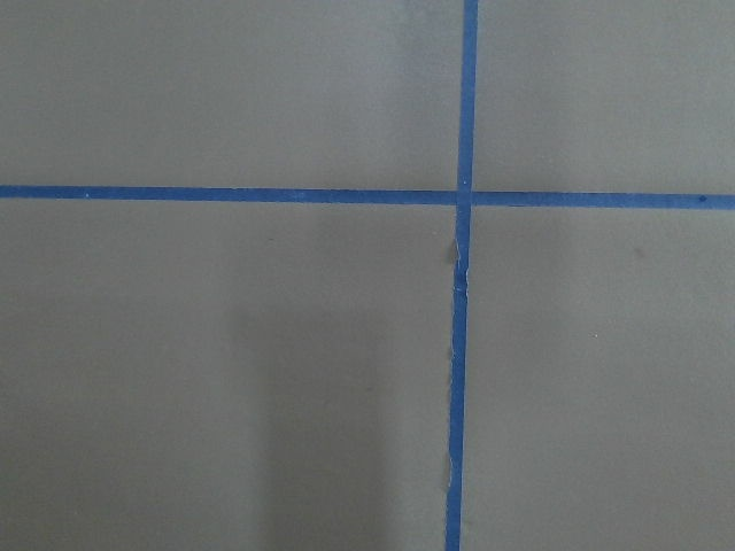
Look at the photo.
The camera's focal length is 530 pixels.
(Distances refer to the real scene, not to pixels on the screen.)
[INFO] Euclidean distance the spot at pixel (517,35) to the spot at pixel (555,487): 12.6 in
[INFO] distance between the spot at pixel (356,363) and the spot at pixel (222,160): 7.2 in
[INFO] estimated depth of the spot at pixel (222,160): 15.8 in
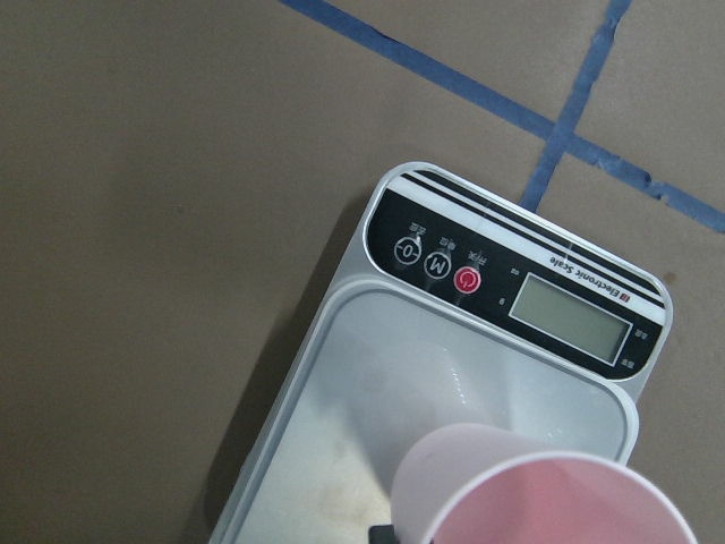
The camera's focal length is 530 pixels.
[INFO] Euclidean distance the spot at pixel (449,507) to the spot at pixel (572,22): 8.8 in
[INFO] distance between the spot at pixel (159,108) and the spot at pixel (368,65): 3.8 in
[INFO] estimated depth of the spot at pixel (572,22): 9.8 in
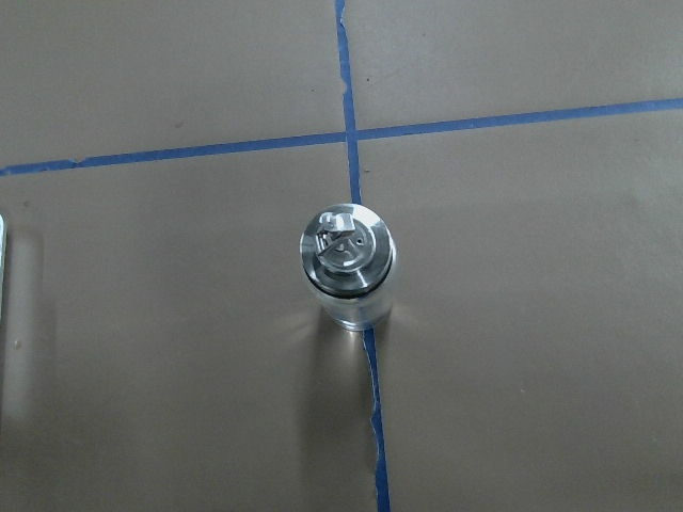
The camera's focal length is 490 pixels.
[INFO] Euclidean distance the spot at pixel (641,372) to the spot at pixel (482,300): 5.5 in
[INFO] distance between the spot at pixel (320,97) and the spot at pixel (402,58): 3.6 in
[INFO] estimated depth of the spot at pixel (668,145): 17.8 in
